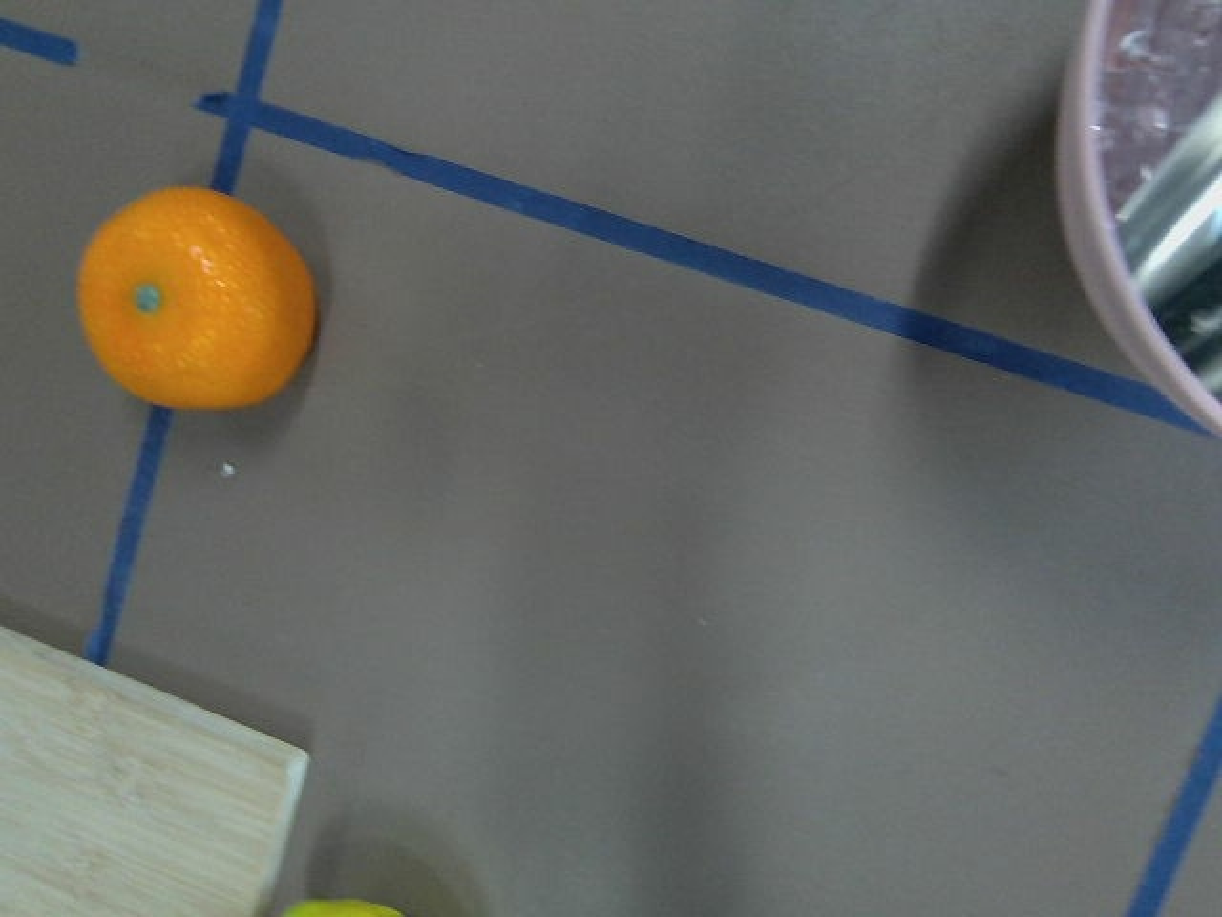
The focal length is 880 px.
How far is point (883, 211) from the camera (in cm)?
30.3
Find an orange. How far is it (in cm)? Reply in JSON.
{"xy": [193, 287], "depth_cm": 28.5}
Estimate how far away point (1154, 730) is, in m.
0.307
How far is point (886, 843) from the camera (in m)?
0.324
